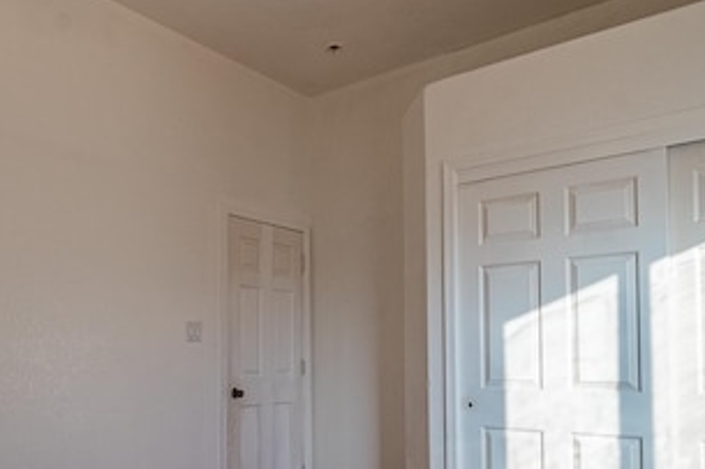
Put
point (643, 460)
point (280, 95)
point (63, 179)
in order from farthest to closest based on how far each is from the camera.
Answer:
point (280, 95), point (63, 179), point (643, 460)

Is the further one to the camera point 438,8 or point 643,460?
point 438,8

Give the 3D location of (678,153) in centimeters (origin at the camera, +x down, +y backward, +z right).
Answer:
(-31, -291, 133)

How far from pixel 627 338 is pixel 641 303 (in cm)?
16

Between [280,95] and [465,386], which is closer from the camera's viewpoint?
[465,386]

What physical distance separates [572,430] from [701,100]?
4.77ft

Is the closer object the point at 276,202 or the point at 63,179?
the point at 63,179

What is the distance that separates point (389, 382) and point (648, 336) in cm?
186

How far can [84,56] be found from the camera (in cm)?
344

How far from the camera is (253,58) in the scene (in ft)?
14.4

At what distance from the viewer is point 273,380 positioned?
14.1 ft

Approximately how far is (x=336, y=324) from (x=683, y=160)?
7.93 feet

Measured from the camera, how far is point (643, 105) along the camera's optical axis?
2.96 metres

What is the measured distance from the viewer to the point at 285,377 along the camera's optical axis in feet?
14.4

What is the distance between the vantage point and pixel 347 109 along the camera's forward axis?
4.82m

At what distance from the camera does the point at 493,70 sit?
337 cm

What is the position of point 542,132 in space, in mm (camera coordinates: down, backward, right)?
(-436, -3171, 850)

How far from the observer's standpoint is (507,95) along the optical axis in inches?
130

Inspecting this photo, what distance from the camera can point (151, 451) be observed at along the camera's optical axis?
337 centimetres

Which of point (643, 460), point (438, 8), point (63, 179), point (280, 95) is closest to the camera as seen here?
point (643, 460)

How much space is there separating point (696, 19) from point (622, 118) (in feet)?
1.43

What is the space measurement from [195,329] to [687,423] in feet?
8.39

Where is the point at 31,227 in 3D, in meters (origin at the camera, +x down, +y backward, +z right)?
(-0.03, -3.03, -1.56)
